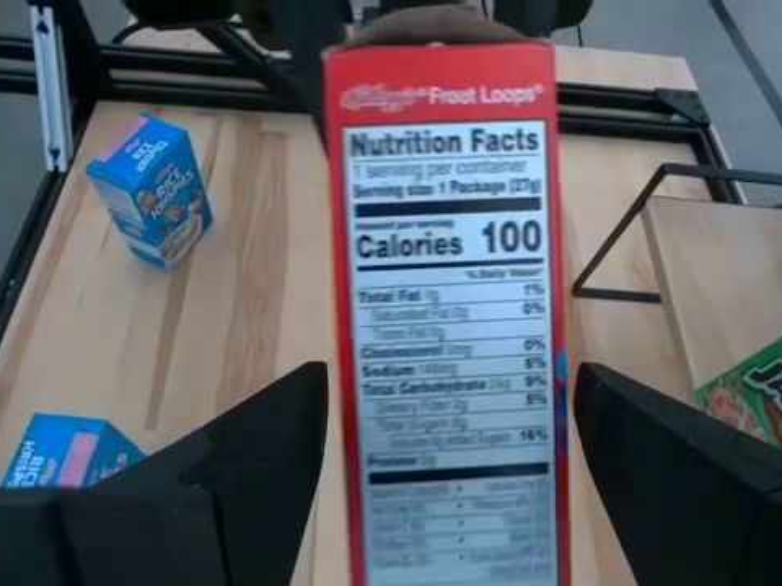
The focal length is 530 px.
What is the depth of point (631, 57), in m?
0.747
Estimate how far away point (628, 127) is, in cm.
66.7
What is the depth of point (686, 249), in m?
0.394
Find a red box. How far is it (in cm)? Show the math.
Position in the image: (440, 111)
Opposite edges: (338, 321), (563, 312)
Size in the image = sqrt((563 - 338)^2 + (321 - 312)^2) = 225 px
Actual size ≈ 4.3 cm
Distance from the camera = focal length * actual size / size in the image = 530 * 4.3 / 225 = 10.1 cm
